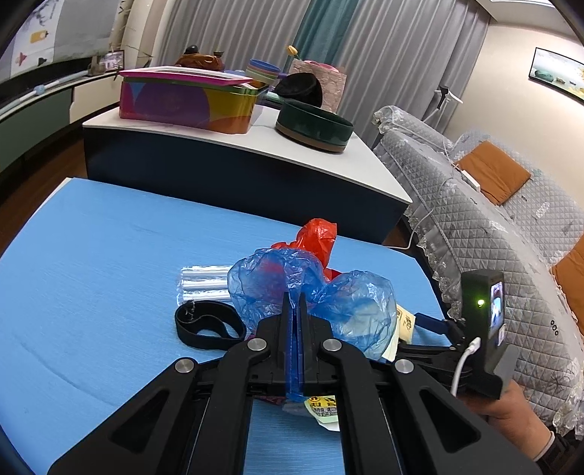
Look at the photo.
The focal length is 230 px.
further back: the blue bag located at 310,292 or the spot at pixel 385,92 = spot at pixel 385,92
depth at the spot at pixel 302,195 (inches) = 13
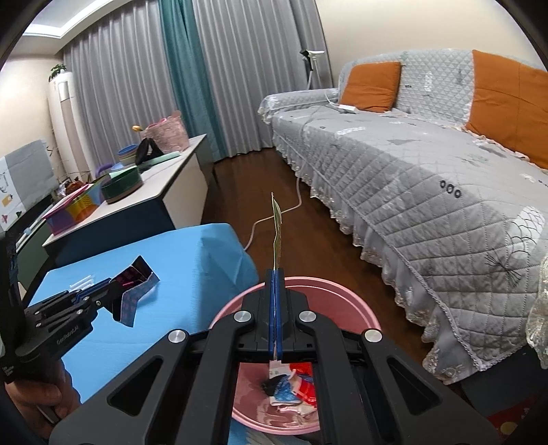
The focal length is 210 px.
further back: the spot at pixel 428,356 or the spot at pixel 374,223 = spot at pixel 374,223
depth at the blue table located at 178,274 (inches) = 14
